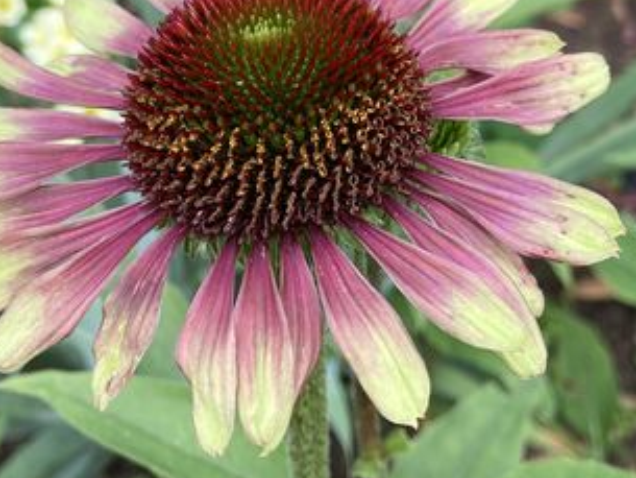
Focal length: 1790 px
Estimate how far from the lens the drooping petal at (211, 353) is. About 24 centimeters.
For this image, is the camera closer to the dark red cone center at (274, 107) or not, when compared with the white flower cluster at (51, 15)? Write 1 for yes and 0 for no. 1
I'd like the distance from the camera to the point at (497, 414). About 36 centimeters.
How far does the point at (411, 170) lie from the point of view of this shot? About 26 centimeters.
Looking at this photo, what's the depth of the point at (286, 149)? About 25 centimeters.
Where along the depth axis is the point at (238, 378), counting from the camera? About 23 centimeters.
